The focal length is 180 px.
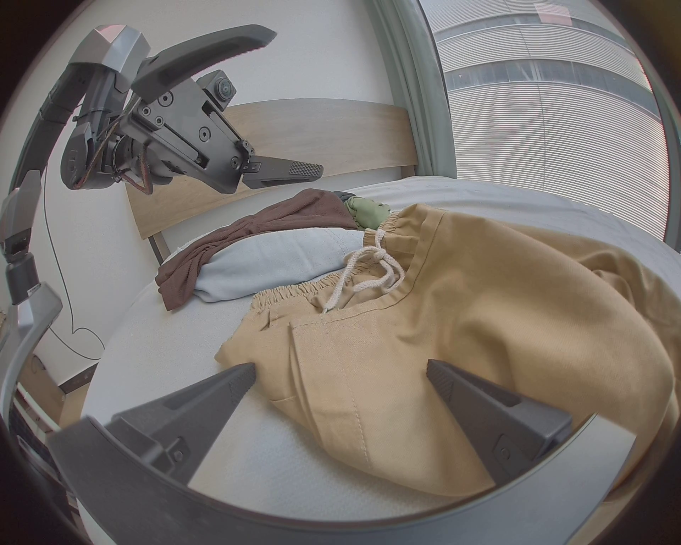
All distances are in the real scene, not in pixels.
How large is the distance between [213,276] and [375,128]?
1071 mm

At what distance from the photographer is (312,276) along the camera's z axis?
0.717 ft

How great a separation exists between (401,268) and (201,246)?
0.300 m

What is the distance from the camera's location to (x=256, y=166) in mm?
132

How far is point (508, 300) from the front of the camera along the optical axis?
0.081 meters

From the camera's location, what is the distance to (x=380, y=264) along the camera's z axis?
0.168 m

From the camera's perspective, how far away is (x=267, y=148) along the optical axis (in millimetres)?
635

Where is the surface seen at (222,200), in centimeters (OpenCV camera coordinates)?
(-45.3, -28.0, 60.4)

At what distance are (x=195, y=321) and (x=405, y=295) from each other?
0.229m

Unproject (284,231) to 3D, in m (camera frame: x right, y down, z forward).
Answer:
(-0.083, -0.063, 0.266)

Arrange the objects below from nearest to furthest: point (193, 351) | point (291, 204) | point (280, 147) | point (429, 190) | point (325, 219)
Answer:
point (193, 351) < point (325, 219) < point (291, 204) < point (429, 190) < point (280, 147)

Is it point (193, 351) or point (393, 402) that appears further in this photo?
point (193, 351)

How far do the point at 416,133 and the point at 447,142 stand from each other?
206 millimetres

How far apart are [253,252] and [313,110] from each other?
0.836 meters

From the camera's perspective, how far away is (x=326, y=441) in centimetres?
6.6

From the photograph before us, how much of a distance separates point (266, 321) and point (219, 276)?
13.9 centimetres

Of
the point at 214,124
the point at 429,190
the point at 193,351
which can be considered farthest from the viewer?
the point at 429,190

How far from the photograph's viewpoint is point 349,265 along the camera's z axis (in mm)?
171

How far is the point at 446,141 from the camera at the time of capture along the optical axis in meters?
0.807

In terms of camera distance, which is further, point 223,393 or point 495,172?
point 495,172

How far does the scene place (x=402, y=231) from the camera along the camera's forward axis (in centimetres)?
19.1

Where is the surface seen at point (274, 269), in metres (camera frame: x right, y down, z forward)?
(-0.083, -0.004, 0.224)

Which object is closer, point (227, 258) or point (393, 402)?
point (393, 402)
